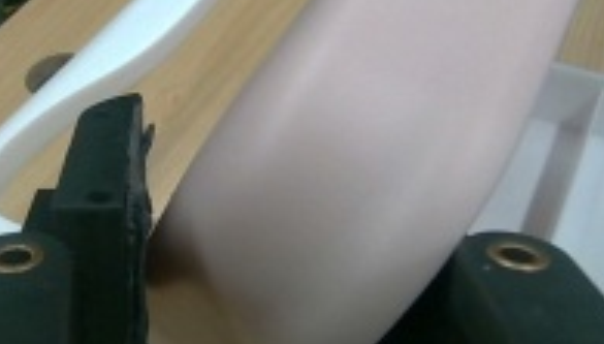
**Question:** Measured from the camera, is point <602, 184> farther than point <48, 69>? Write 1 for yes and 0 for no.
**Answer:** 0

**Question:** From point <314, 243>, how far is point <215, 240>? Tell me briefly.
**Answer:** Going straight from point <314, 243> to point <215, 240> covers 1.2 centimeters.

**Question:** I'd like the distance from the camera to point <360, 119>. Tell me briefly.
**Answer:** The picture puts point <360, 119> at a depth of 8.1 centimeters.

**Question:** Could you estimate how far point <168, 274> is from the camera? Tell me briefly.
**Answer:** The z-distance from the camera to point <168, 274> is 8.8 centimeters.

